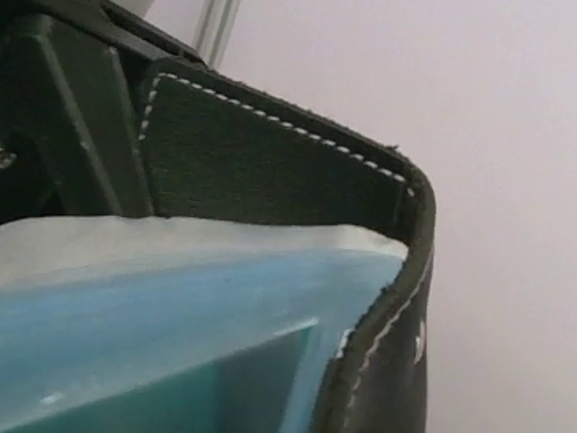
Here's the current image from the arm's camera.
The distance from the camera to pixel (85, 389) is 3.6 in.
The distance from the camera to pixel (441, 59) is 26.3 in.
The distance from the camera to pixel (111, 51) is 5.2 in.
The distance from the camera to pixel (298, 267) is 3.7 in.
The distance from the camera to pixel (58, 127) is 4.8 in.
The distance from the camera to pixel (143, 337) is 3.6 in.
